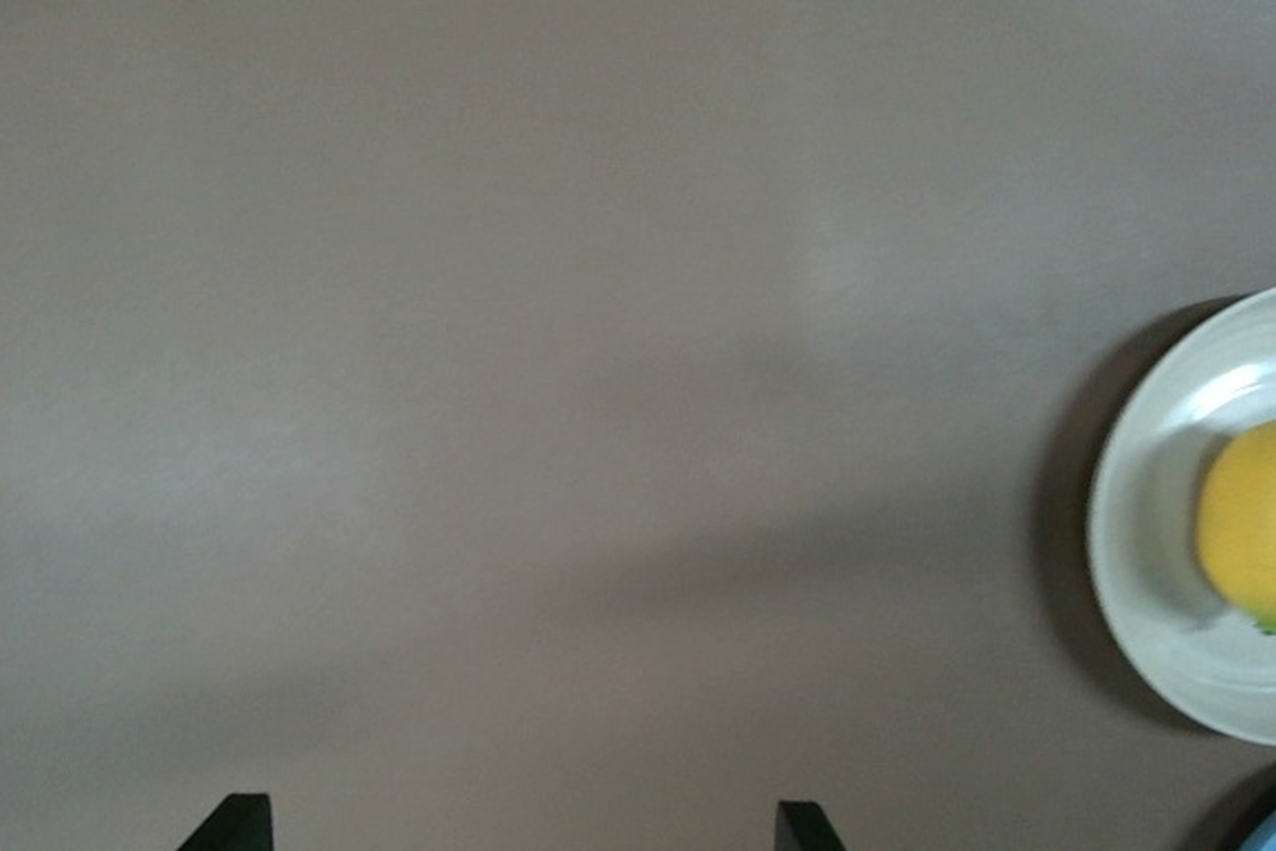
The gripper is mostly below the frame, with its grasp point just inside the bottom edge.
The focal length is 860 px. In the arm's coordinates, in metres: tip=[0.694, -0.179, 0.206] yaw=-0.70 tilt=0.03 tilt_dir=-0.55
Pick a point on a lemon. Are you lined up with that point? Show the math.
Lemon: pixel (1235, 537)
Where the gripper would land: (542, 623)
Gap right in the image: about 0.274 m
Gap up in the image: about 0.035 m
Image right, in the arm's axes = (cos(yaw), sin(yaw)) = (cos(-0.70), sin(-0.70)) = (0.765, -0.644)
Image up, in the arm's axes = (-sin(yaw), cos(yaw)) = (0.644, 0.765)
Move = gap right * image right + gap up * image up = 0.274 * (0.765, -0.644) + 0.035 * (0.644, 0.765) = (0.232, -0.150) m
Goal = tip + move = (0.694, -0.179) + (0.232, -0.150) = (0.926, -0.329) m
Length of the move = sqrt(0.232^2 + (-0.150)^2) = 0.276 m
Lined up (within 0.02 m)? 0.276 >= 0.02, so no
